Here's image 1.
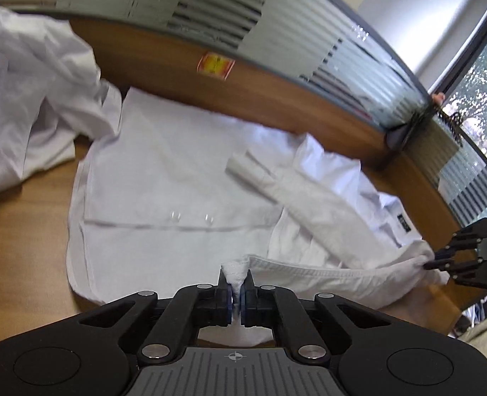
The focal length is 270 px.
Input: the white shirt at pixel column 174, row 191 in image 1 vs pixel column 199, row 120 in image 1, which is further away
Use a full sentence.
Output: From the camera's viewpoint, the farther of the white shirt at pixel column 174, row 191 in image 1 and pixel column 199, row 120 in image 1 is pixel column 199, row 120 in image 1.
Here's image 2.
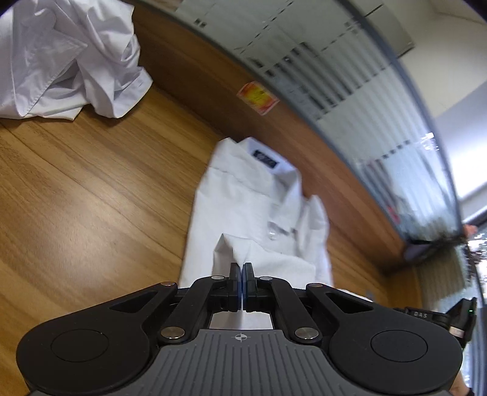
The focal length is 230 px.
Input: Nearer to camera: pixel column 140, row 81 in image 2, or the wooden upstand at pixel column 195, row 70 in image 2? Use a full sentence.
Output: Of pixel column 140, row 81 in image 2 and the wooden upstand at pixel column 195, row 70 in image 2, the lower depth value goes to pixel column 140, row 81 in image 2.
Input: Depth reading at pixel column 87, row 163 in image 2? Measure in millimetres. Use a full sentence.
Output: The distance from the camera to pixel column 87, row 163 in image 2 is 222mm.
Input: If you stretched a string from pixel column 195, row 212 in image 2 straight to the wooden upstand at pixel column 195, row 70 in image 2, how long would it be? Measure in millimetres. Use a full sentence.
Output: Pixel column 195, row 212 in image 2 and the wooden upstand at pixel column 195, row 70 in image 2 sit about 270mm from each other.
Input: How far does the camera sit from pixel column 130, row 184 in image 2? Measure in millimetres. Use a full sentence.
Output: Measured from the camera, pixel column 130, row 184 in image 2 is 252mm away.
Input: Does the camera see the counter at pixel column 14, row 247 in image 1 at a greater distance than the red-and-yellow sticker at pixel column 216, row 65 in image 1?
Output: No.
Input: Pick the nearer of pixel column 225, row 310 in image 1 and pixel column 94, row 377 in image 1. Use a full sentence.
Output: Of pixel column 225, row 310 in image 1 and pixel column 94, row 377 in image 1, the camera is closer to pixel column 94, row 377 in image 1.
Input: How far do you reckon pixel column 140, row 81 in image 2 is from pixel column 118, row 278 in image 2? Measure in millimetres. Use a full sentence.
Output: The straight-line distance between pixel column 140, row 81 in image 2 and pixel column 118, row 278 in image 2 is 301mm.
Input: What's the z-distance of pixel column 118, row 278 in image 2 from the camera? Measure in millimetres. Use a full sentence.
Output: The depth of pixel column 118, row 278 in image 2 is 195mm.
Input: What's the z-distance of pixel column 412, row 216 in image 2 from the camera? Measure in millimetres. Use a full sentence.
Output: The distance between the lens and pixel column 412, row 216 in image 2 is 470mm.
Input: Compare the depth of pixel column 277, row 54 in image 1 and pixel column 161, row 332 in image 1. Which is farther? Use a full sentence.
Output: When pixel column 277, row 54 in image 1 and pixel column 161, row 332 in image 1 are compared by camera distance, the farther is pixel column 277, row 54 in image 1.
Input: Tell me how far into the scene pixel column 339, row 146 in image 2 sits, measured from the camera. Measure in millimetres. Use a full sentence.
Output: Along the camera's viewing axis, pixel column 339, row 146 in image 2 is 418mm out.
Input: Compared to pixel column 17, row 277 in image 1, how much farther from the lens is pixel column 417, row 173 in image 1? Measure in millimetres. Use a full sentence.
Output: The depth gap between pixel column 17, row 277 in image 1 and the farther pixel column 417, row 173 in image 1 is 613mm.
